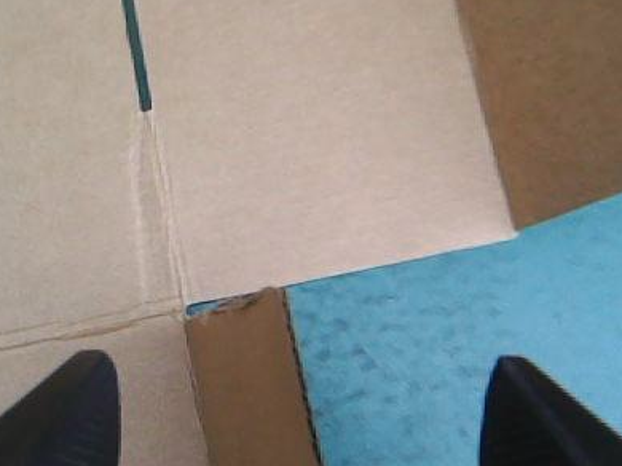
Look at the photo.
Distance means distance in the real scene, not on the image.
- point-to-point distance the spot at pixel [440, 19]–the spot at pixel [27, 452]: 20.5 cm
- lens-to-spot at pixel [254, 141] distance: 24.0 cm
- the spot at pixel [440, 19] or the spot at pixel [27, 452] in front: the spot at pixel [27, 452]
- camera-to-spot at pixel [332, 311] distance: 23.6 cm
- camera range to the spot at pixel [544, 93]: 22.8 cm
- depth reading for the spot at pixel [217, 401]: 20.6 cm
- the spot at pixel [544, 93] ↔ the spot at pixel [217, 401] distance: 12.6 cm
